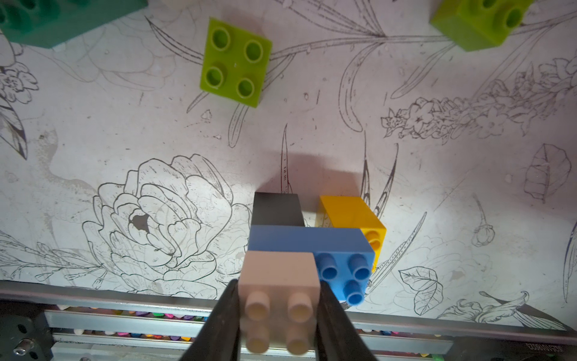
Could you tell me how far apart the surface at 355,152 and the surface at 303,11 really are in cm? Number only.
8.5
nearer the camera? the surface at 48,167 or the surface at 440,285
surface at 48,167
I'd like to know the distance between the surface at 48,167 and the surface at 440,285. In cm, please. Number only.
33.1
